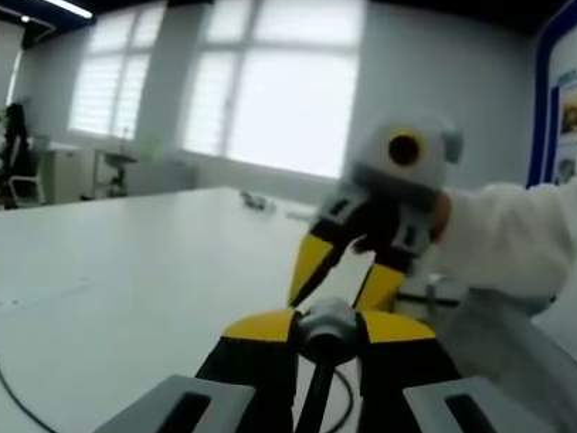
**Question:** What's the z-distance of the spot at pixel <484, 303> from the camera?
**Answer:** 0.269 m from the camera.

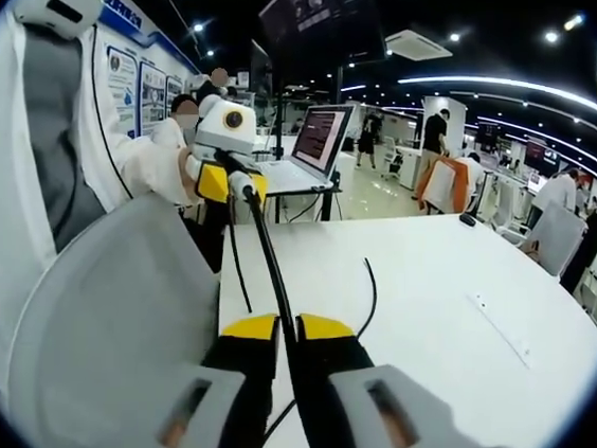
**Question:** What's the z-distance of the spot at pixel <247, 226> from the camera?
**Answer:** 0.700 m from the camera.

